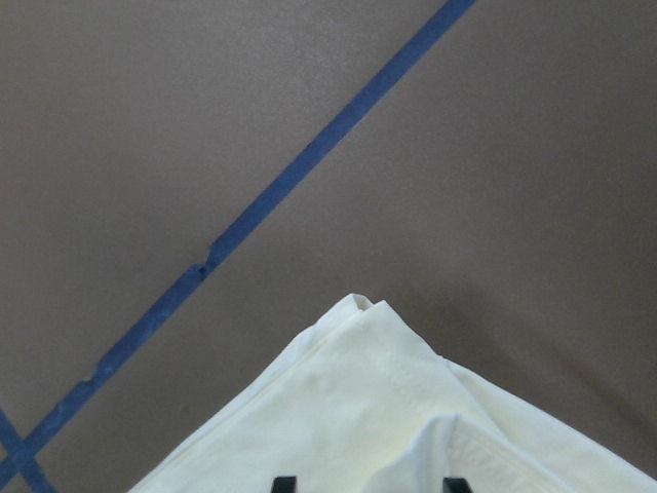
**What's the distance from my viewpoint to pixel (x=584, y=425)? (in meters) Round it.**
0.18 m

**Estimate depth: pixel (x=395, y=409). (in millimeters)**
188 mm

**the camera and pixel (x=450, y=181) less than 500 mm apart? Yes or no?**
Yes

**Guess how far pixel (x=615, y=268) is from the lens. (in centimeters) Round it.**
19 cm

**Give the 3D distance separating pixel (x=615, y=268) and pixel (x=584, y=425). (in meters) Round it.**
0.06 m

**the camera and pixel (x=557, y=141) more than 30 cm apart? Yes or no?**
No

